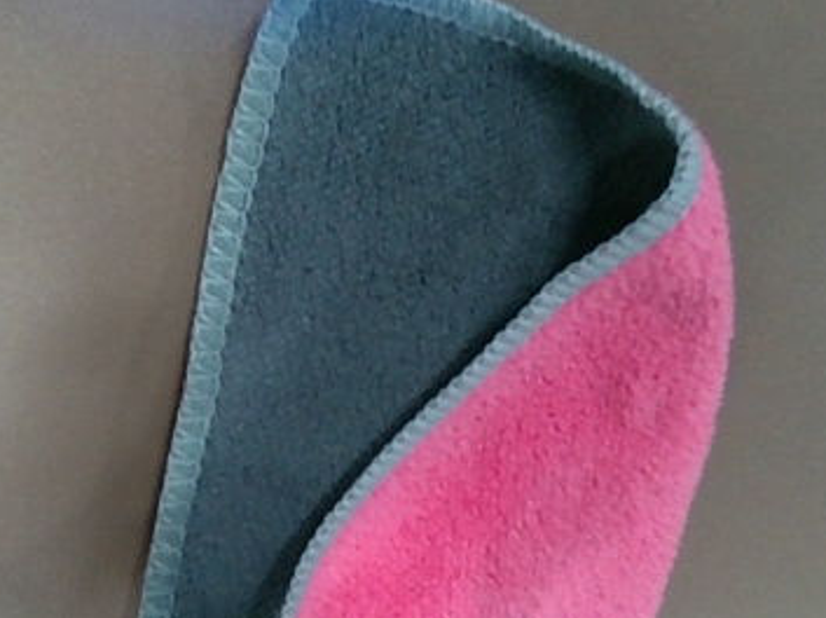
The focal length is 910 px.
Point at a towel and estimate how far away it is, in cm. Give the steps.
Position in the image: (464, 319)
Opposite edges: (171, 447), (677, 542)
Apparent span = √((677 − 171)² + (542 − 447)²) = 515 px
Actual span ≈ 10.7 cm
Distance from the camera = focal length × actual span / apparent span = 910 × 10.7 / 515 = 18.9 cm
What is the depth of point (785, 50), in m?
0.181
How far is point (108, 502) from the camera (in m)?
0.168
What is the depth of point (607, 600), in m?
0.191
